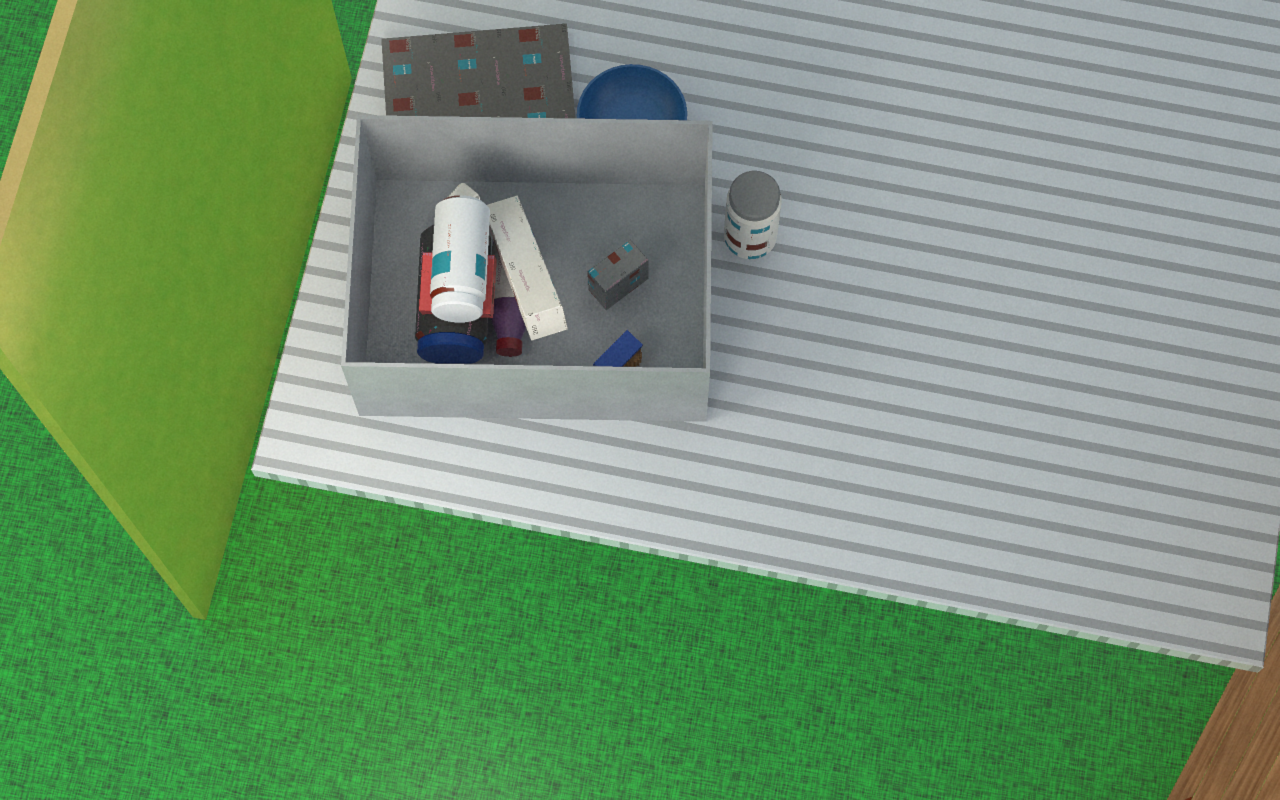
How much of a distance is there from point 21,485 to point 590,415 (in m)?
1.27

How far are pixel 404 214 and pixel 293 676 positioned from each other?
97.6 centimetres

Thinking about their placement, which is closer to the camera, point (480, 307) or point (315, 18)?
point (480, 307)

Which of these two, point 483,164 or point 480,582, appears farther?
point 480,582

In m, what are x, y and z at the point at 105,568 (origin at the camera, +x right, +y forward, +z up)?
(-0.807, 3.540, -0.255)

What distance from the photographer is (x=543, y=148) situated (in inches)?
106.34

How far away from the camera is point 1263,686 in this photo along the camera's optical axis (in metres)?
3.21

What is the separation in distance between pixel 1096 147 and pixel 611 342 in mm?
632

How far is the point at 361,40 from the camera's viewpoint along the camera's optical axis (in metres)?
3.83

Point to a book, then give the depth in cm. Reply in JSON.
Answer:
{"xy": [480, 74], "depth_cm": 282.9}

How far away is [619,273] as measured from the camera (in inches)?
105.89

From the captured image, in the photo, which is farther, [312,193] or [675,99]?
[312,193]

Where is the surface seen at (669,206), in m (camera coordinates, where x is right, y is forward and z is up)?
(0.035, 2.782, 0.230)

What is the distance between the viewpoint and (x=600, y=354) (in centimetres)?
272.1

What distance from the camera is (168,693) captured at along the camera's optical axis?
136.92 inches

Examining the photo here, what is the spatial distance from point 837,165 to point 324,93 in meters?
1.12

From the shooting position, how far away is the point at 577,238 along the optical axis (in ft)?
9.08

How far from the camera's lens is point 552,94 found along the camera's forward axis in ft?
9.25

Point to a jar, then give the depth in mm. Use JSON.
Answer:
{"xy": [459, 258], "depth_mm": 2588}
